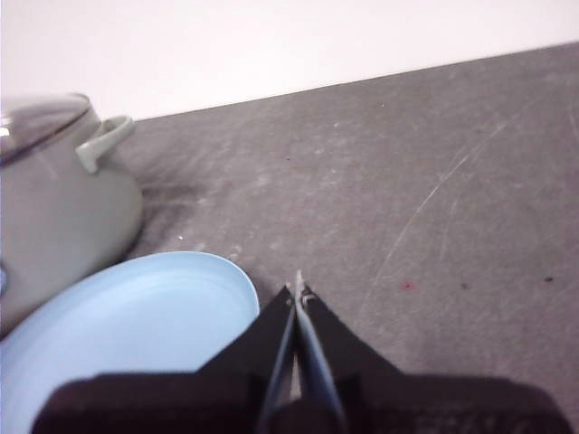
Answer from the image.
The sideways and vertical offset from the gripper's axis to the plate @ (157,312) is 11 cm left and 12 cm down.
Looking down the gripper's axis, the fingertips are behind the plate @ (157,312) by 16 cm.
